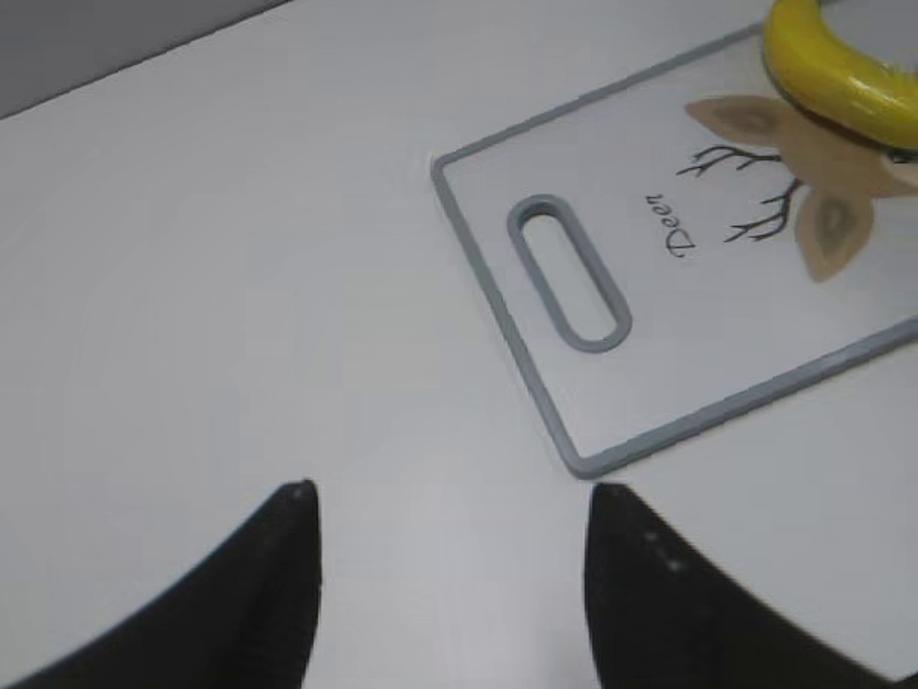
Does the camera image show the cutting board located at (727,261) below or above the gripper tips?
Above.
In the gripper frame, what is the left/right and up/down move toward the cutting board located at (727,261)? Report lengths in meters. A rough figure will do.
Right by 0.15 metres, down by 0.03 metres.
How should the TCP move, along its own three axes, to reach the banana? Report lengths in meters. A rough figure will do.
Right by 0.21 metres, up by 0.06 metres, forward by 0.34 metres.
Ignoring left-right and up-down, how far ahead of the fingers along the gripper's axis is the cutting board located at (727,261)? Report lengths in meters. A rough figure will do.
Roughly 0.30 metres.
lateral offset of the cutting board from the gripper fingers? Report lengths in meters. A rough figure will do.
Right by 0.15 metres.
